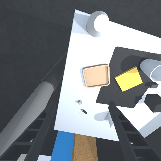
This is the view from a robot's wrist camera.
Question: distance from pixel (40, 11) to the bottle @ (98, 24)? Roughly is fine.
Answer: around 46in

Question: Work out how far the block @ (153, 85) is from the camera's viewpoint. Roughly is fine.
Answer: around 16in

Question: So how far away from us is pixel (40, 11) in this picture? Roughly is fine.
Answer: around 38in

Question: Where along the depth axis is the cube @ (79, 102), counting from the camera? Roughly is fine.
Answer: around 19in

Question: How far off is the nut @ (140, 98) from whoever took this picture? Roughly is fine.
Answer: around 19in

Question: Say which is more distant from the camera: the bottle @ (98, 24) or the plug @ (84, 111).
Answer: the plug

Question: Estimate how far from the lens the tray @ (96, 75) is. Roughly is fine.
Answer: around 16in

Question: Estimate how far from the lens the tile @ (128, 79) is. Roughly is fine.
Answer: around 16in

